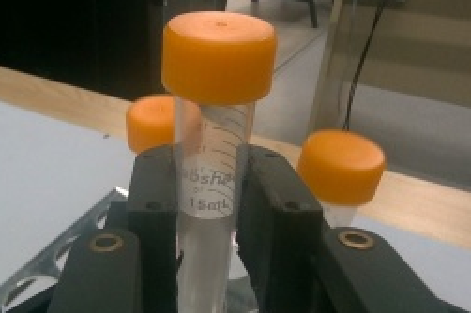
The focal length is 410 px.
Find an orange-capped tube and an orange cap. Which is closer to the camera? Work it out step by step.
Orange-capped tube: at (149, 115), depth ≈ 11.7 cm
Orange cap: at (218, 49), depth ≈ 6.4 cm
Compare the depths: 6.4 < 11.7
Answer: orange cap
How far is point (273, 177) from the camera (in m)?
0.084
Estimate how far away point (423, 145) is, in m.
1.688
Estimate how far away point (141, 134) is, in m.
0.118
